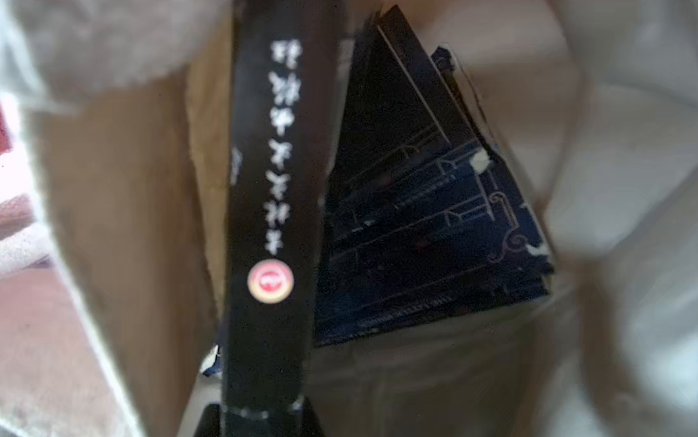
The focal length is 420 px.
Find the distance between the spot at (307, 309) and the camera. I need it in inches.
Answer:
2.5 inches.
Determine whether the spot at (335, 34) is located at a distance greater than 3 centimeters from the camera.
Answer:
yep
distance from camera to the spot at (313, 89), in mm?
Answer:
53 millimeters from the camera.
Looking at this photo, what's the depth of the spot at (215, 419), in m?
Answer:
Depth: 0.072 meters.
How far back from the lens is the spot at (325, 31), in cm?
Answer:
Approximately 5.2 centimeters.
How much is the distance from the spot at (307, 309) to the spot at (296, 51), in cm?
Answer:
Estimated: 3.4 centimeters.
